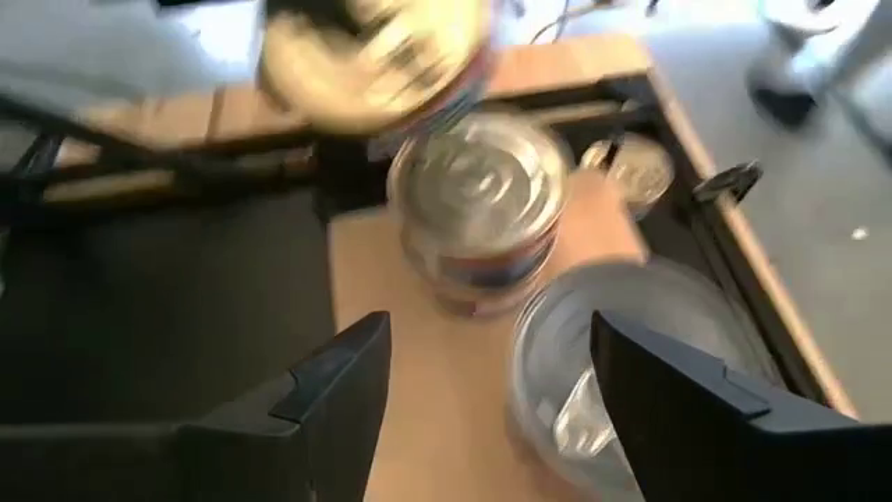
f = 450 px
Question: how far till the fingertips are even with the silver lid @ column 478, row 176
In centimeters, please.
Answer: 12.5

